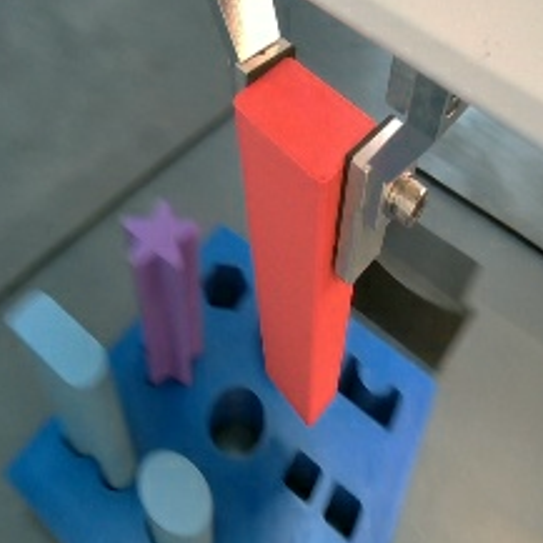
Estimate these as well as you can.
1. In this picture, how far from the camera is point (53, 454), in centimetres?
26.1 centimetres
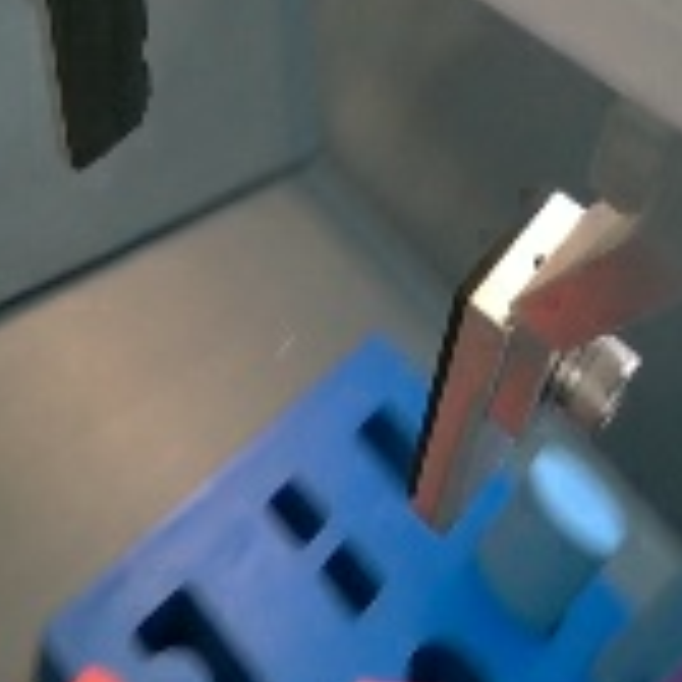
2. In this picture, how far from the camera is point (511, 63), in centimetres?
53.4 centimetres
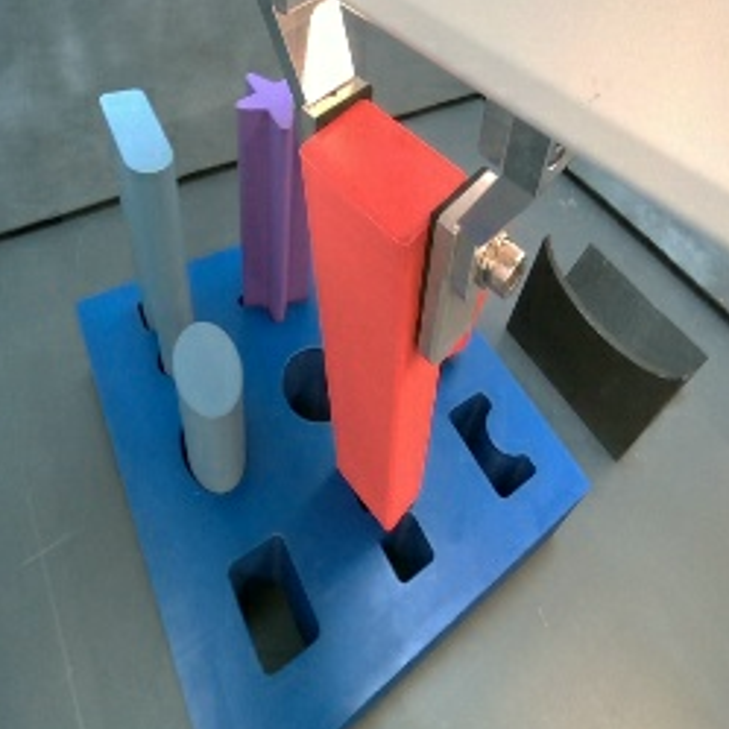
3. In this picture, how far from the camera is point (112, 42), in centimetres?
38.2 centimetres
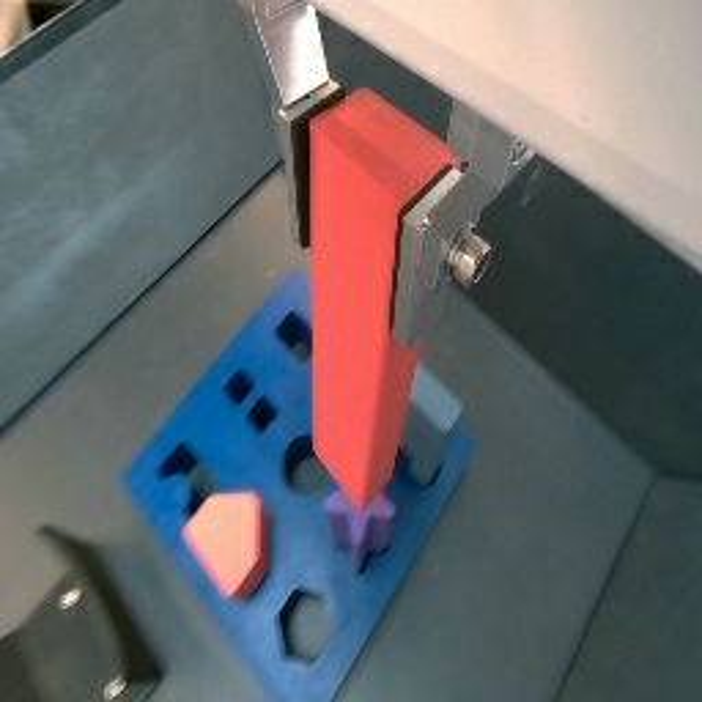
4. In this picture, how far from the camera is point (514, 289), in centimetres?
44.3 centimetres
